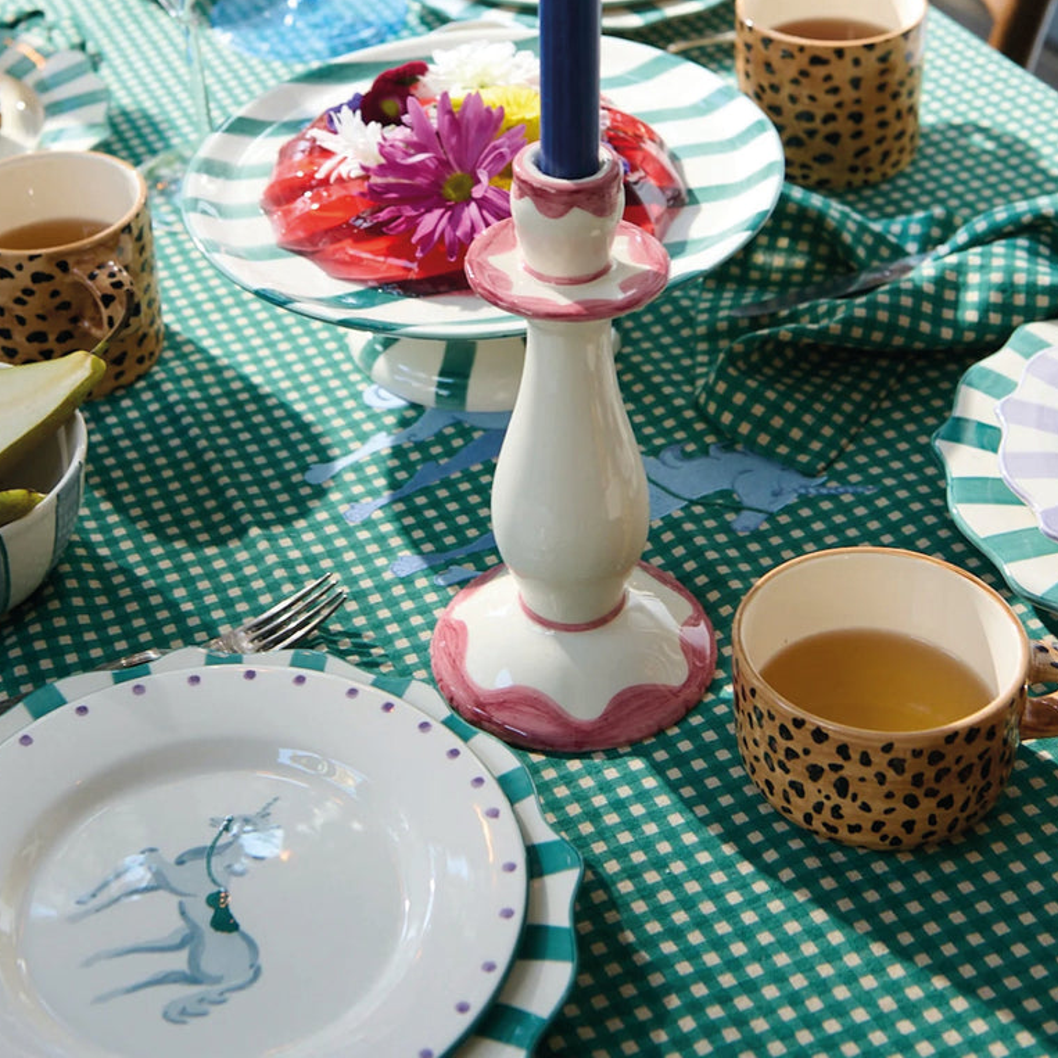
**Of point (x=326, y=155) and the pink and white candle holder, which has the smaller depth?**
The pink and white candle holder.

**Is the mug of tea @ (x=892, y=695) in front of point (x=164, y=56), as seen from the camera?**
Yes.

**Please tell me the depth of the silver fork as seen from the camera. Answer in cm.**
Around 95.9 centimetres.

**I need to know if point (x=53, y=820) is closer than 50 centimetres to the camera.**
No.

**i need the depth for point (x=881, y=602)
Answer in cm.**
Around 90.6 centimetres.

